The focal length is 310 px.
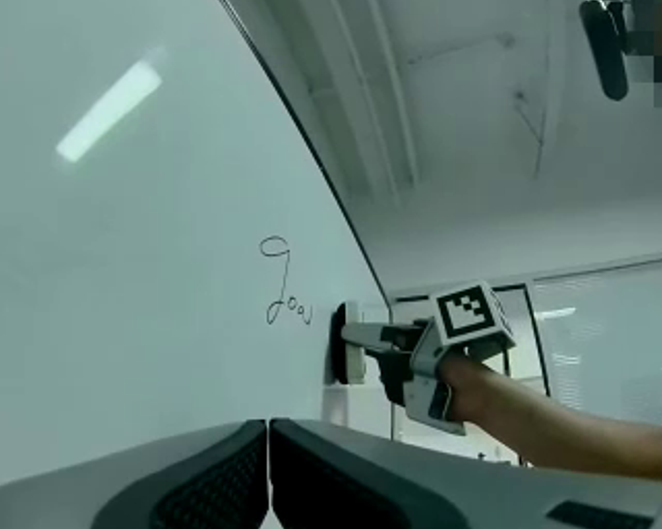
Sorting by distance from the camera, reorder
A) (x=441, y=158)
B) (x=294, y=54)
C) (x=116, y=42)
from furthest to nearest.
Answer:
(x=441, y=158) > (x=294, y=54) > (x=116, y=42)

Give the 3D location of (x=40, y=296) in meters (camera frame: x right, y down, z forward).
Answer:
(-0.120, 0.013, 0.095)

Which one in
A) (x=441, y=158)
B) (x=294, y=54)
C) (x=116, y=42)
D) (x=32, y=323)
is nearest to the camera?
(x=32, y=323)

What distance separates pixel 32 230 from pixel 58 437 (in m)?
0.09

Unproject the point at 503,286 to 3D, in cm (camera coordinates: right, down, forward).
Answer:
(121.4, 14.3, 214.0)

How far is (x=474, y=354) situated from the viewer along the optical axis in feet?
1.17

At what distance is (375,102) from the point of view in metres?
2.27

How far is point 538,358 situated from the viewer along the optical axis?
1.82 meters

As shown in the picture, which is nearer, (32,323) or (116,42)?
(32,323)

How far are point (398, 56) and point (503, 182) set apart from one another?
1420 mm

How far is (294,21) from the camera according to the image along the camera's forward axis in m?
1.72

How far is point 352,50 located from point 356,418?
6.515ft

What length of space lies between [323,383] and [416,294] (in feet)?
6.61

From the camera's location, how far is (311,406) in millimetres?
335

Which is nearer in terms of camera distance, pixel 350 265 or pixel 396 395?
pixel 396 395

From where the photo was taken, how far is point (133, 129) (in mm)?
159

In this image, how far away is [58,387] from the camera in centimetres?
9.5

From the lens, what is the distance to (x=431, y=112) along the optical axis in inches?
94.44

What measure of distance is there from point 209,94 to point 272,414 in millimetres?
295

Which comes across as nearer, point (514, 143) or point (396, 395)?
point (396, 395)

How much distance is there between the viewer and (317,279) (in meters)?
0.42

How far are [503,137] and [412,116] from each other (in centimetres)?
84.6

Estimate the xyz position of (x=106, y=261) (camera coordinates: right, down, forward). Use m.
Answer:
(-0.112, -0.002, 0.130)
